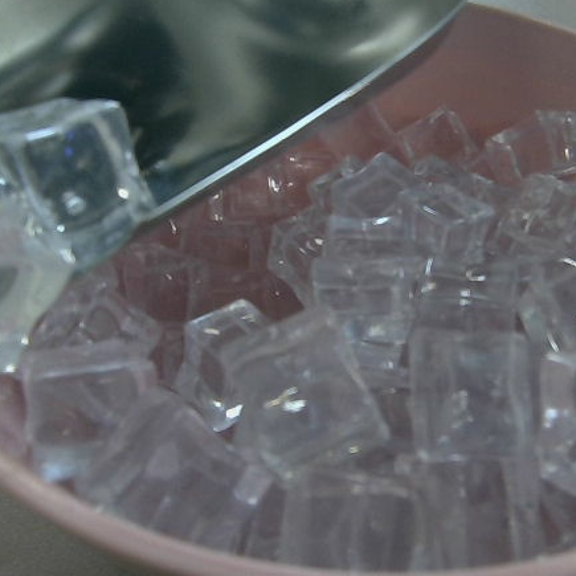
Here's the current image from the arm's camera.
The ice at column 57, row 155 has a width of 0.027m.
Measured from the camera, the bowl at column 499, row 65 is 0.219m away.
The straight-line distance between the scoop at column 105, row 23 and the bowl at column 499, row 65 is 0.131m.
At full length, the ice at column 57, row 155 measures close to 0.039m.
